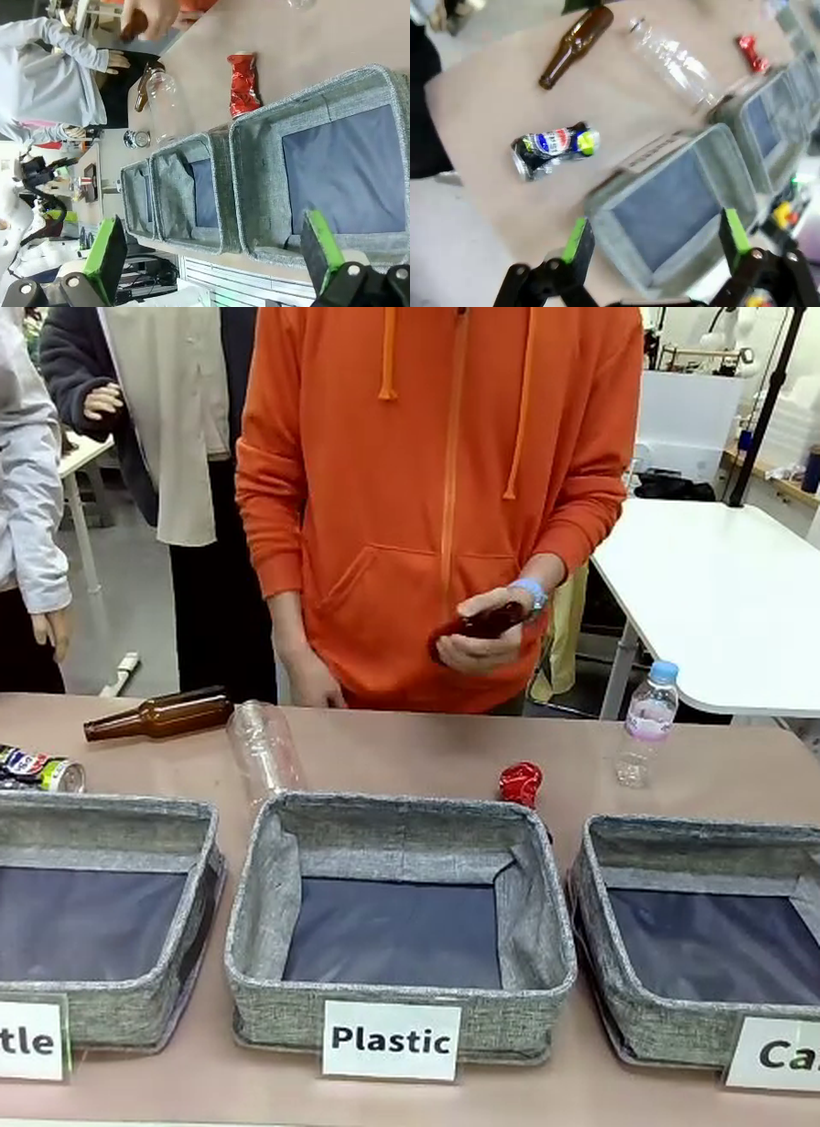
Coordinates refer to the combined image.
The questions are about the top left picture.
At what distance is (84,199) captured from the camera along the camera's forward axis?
8.668 ft

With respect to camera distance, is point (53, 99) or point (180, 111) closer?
point (180, 111)

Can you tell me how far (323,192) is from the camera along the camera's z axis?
1.504ft

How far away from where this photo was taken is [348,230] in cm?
41.7

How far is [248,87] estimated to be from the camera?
587mm

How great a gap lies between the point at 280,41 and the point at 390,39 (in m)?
0.22

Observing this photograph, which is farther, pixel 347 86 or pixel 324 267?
pixel 347 86

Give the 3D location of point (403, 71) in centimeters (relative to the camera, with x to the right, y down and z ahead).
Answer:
(25.0, -9.9, 35.2)

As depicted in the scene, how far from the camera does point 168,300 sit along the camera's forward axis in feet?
3.38

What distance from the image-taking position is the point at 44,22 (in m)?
1.04

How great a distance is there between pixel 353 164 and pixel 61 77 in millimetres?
1042

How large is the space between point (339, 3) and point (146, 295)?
2.46m

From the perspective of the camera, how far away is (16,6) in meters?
4.90

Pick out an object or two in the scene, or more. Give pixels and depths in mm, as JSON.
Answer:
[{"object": "grey basket", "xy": [328, 94], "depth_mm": 410}]

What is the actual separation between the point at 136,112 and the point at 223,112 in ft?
1.84

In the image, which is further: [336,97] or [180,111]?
[180,111]

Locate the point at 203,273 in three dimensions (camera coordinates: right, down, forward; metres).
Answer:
(-0.004, 0.406, 1.059)

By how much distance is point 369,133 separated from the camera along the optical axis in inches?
15.39
